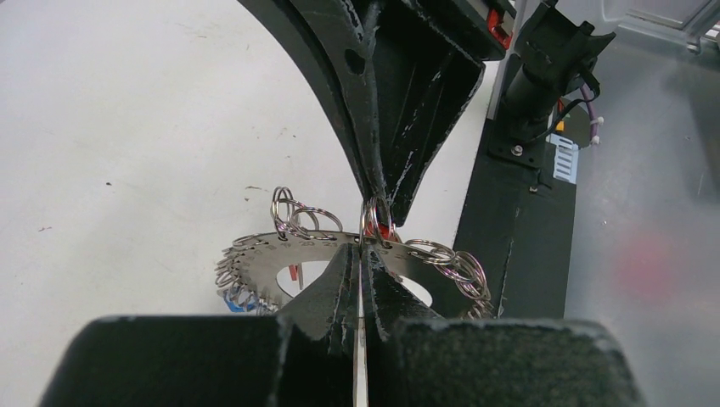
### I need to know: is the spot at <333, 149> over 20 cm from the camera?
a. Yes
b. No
a. Yes

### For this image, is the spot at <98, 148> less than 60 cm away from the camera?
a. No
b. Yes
b. Yes

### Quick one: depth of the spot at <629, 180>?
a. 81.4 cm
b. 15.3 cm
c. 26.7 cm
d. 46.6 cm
d. 46.6 cm

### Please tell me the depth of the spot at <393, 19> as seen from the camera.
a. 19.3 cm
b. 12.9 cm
b. 12.9 cm

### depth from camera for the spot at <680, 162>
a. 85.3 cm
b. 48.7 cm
b. 48.7 cm

